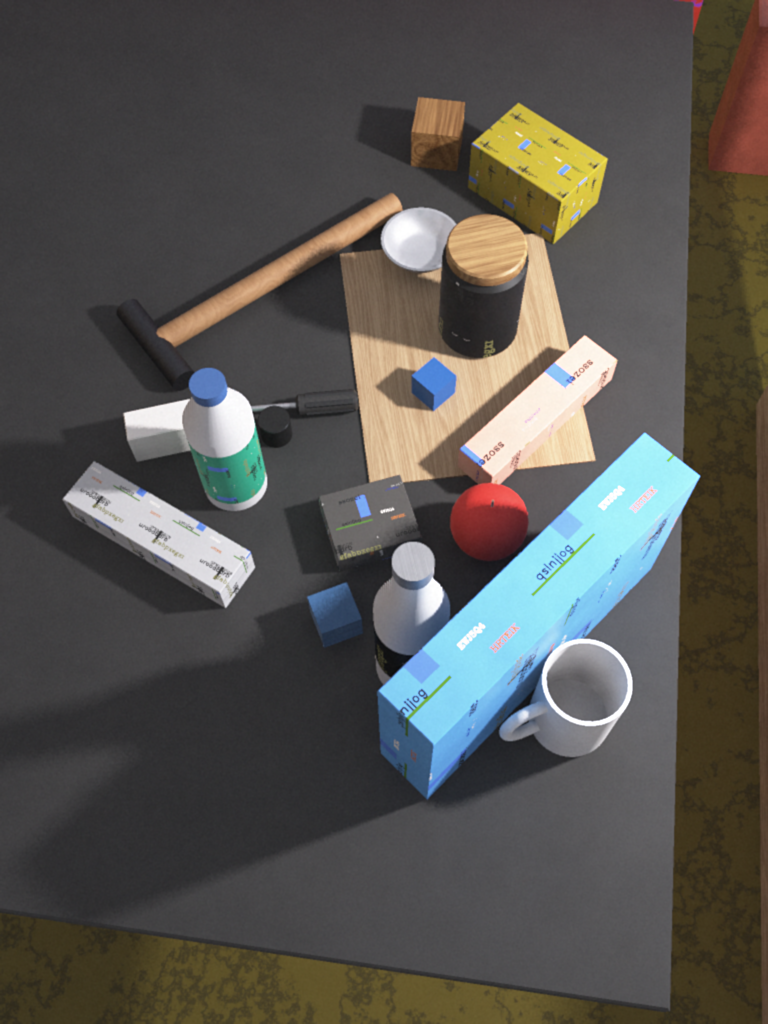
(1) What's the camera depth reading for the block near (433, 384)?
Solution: 106.9 cm
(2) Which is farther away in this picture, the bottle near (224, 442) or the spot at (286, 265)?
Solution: The spot at (286, 265)
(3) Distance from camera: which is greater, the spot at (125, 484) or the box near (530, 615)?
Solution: The spot at (125, 484)
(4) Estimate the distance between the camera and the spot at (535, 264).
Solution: 117.0 cm
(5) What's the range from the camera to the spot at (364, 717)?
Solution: 96.0 cm
